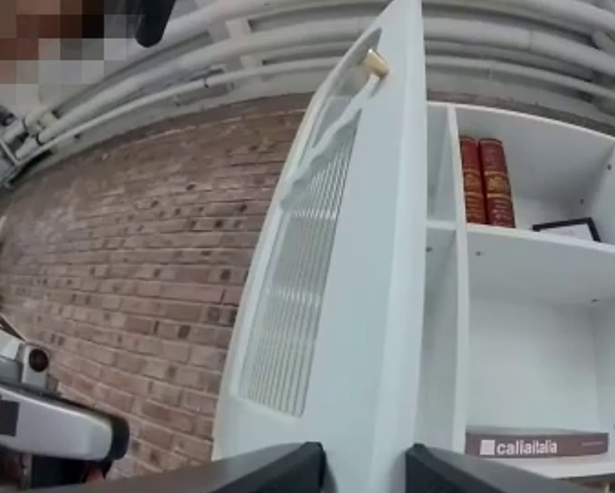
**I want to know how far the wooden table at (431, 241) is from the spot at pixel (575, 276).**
wooden table not found

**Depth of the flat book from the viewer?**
roughly 8.5 inches

